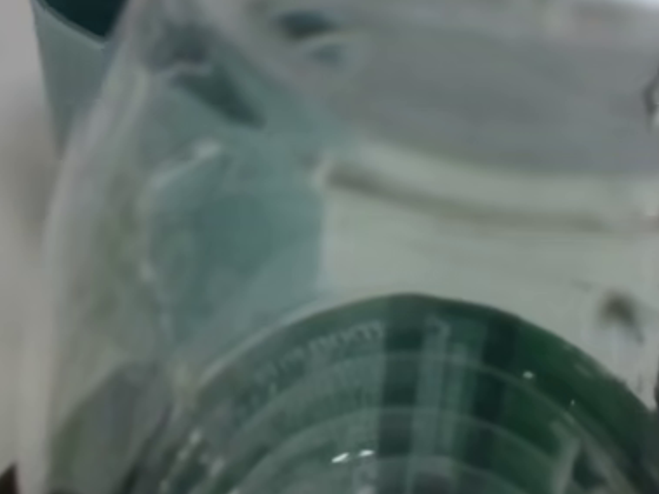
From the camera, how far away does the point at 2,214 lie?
0.314 metres

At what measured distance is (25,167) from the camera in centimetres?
33.2

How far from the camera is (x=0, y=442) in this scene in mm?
248

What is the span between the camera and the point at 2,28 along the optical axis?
38.3 cm

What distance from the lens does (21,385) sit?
10.30 inches

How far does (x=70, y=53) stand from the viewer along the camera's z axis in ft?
0.786
